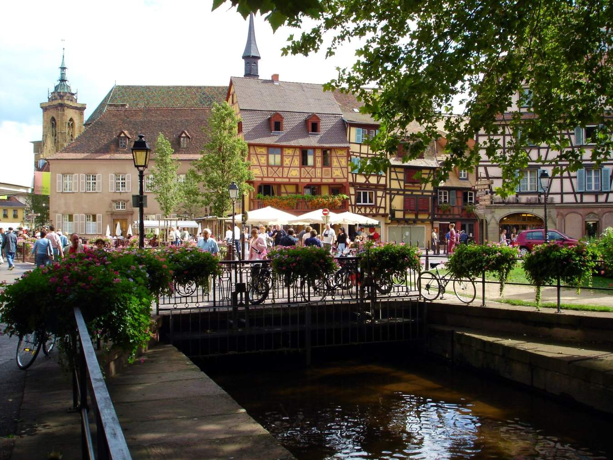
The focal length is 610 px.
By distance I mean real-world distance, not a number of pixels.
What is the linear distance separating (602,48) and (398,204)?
39.1 meters

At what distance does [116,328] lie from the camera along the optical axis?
5.78m

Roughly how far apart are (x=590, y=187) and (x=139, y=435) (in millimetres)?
42722

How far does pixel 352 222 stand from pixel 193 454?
26.1m

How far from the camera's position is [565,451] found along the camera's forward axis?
7.50 metres

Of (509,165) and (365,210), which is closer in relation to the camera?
(509,165)

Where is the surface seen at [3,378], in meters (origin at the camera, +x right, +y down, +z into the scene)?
(-3.56, 1.75, 7.20)

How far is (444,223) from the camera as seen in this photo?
5072 centimetres

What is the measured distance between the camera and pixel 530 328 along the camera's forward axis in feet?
37.6

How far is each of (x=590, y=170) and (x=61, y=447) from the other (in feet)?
143

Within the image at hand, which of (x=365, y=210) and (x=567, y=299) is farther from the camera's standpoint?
(x=365, y=210)

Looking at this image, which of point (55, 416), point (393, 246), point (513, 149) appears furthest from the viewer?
point (393, 246)

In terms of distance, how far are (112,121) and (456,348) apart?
48.4 m

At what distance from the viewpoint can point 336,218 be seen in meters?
29.9

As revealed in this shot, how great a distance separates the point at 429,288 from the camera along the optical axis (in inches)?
546

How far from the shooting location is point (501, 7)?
9086 millimetres

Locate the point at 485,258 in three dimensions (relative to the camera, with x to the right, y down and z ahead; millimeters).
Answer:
(3669, 577, 12539)

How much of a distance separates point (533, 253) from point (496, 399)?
320cm

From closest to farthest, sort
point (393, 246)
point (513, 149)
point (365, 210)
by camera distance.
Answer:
point (513, 149) → point (393, 246) → point (365, 210)

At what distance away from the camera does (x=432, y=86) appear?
9.37 meters

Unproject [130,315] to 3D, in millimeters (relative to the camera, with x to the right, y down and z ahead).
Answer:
(-1705, 830, 5918)

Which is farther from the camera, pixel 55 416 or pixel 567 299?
pixel 567 299

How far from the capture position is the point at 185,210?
50062 mm
